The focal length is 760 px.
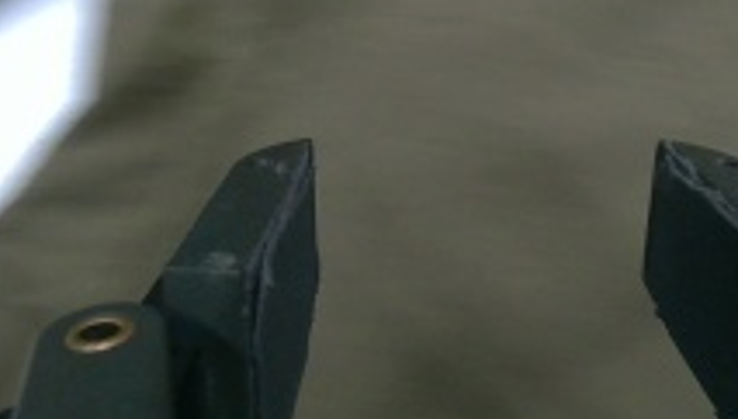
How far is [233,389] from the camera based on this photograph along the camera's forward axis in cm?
7.3

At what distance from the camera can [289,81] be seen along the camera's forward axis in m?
0.180

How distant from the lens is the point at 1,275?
0.163m

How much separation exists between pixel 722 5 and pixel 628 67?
0.034 m

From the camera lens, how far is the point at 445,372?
0.512ft

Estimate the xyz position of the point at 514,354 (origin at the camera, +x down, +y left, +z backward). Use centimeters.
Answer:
(3.0, -3.0, -15.7)

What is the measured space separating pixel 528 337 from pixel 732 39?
0.317 feet

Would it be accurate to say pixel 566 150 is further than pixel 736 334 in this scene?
Yes

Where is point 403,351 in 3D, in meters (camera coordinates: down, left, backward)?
(0.029, -0.007, -0.157)

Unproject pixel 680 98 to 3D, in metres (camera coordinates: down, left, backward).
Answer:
(-0.027, -0.077, -0.180)

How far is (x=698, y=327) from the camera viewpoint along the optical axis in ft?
0.279

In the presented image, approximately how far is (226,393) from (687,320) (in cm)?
5.3

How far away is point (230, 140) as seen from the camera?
174 mm

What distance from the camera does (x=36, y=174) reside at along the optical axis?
0.171 meters

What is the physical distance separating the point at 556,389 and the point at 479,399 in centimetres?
1.6

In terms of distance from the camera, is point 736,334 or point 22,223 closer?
point 736,334

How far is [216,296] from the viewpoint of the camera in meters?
0.072

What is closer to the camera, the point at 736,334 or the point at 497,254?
the point at 736,334

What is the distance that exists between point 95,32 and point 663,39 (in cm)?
14.1

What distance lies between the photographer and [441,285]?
0.532 ft
